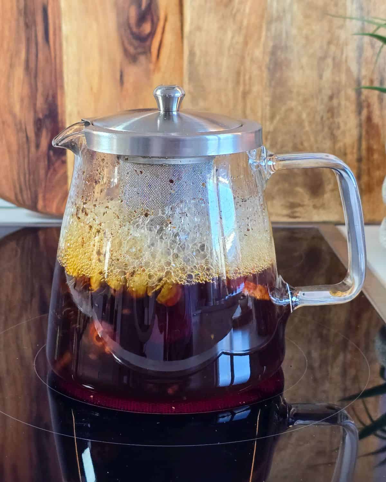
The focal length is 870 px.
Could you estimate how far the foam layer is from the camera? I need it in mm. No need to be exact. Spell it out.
four hundred fifty-three millimetres
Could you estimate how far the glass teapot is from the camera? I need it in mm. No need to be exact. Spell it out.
four hundred fifty-two millimetres
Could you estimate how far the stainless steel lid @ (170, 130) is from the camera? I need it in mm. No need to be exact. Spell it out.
four hundred forty-nine millimetres
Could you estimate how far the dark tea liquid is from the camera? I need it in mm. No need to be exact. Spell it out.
four hundred fifty millimetres
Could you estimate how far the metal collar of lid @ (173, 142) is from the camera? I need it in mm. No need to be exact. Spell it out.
four hundred thirty-nine millimetres
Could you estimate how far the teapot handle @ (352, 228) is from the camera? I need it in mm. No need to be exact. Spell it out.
five hundred two millimetres
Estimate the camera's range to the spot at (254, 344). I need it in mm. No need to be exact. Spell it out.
four hundred seventy-five millimetres
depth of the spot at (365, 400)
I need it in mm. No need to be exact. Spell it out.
five hundred millimetres
